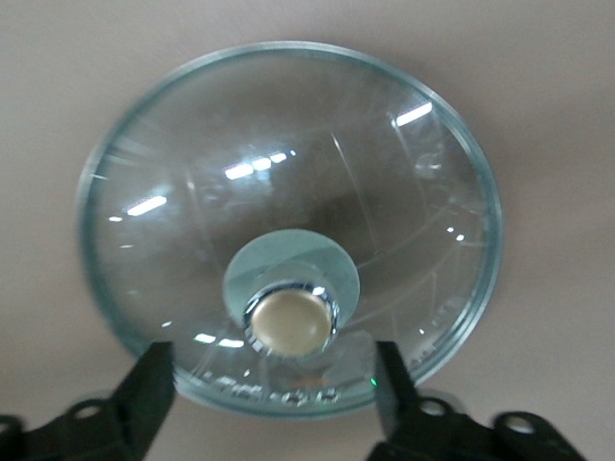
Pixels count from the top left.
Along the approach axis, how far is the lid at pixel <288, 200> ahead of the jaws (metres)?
0.095 metres.
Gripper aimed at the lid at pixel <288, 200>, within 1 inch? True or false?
False.
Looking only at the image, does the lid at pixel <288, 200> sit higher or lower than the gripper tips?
Higher.
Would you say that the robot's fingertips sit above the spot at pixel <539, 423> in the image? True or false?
True.
